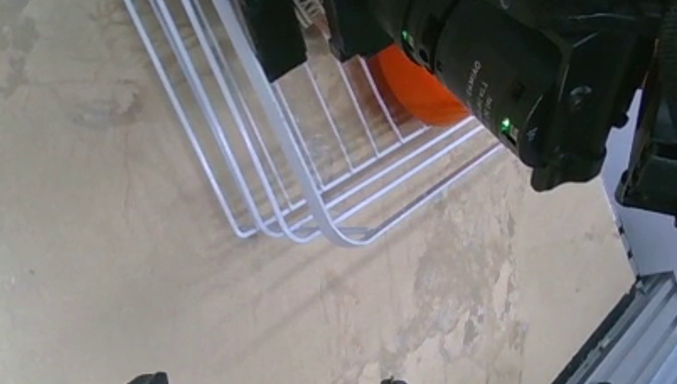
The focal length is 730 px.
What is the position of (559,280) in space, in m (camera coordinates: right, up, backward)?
(0.207, -0.084, -0.686)

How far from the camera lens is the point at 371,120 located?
549 millimetres

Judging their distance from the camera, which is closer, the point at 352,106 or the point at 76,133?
the point at 76,133

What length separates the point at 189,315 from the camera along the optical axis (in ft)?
1.372

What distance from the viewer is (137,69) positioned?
42.9 cm

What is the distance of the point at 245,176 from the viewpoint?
1.527 feet

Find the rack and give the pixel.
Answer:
(280, 228)

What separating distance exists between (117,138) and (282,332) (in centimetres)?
15.7

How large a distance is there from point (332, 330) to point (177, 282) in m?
0.121

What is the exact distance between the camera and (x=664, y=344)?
31.01 inches

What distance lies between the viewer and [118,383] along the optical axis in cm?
38.0

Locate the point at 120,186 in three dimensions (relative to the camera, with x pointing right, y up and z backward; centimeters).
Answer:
(-12.3, 0.3, -40.6)

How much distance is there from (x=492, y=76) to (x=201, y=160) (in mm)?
241

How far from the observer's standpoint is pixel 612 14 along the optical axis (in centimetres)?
21.2

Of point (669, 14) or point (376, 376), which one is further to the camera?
point (376, 376)

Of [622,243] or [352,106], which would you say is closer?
[352,106]

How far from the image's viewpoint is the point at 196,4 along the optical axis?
467mm

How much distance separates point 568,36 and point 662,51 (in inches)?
1.03
